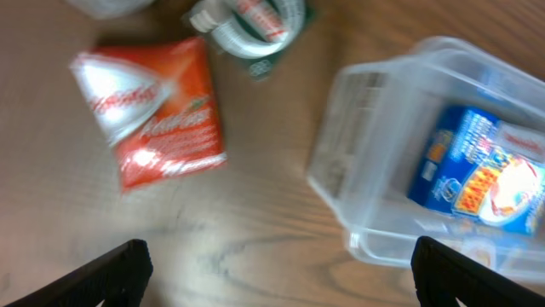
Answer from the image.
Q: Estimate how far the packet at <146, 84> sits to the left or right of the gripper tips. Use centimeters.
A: Measured left/right from the fingertips, the packet at <146, 84> sits 7.5cm to the left.
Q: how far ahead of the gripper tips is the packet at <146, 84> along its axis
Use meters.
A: Only counting the approach direction, the packet at <146, 84> is forward of the fingertip plane by 0.092m.
